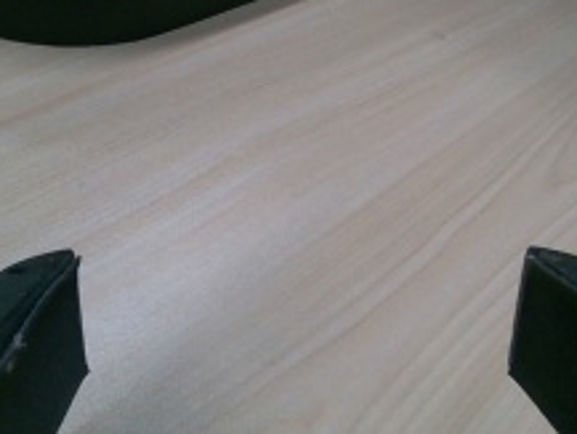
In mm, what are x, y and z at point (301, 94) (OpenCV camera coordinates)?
(4, -44, 214)

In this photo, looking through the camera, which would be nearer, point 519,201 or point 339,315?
point 339,315

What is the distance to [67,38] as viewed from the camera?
18.8 centimetres

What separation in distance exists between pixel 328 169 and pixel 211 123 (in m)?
0.042

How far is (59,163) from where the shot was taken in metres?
0.166

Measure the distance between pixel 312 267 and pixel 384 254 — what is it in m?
0.026

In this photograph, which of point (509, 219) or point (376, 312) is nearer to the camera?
point (376, 312)

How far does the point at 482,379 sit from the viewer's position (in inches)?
6.78

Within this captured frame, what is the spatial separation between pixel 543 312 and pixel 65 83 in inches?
6.11

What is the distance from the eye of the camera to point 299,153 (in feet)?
0.650

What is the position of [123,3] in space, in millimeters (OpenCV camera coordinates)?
(-54, -69, 187)

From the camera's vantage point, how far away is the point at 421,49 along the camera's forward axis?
253mm

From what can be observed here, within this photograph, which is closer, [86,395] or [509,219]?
[86,395]

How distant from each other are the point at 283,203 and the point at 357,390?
6.2cm

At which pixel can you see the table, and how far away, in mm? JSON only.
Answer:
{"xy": [317, 193], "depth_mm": 191}

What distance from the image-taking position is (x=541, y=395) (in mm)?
92

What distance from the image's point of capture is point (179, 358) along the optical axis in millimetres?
146

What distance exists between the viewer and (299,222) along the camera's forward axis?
182mm
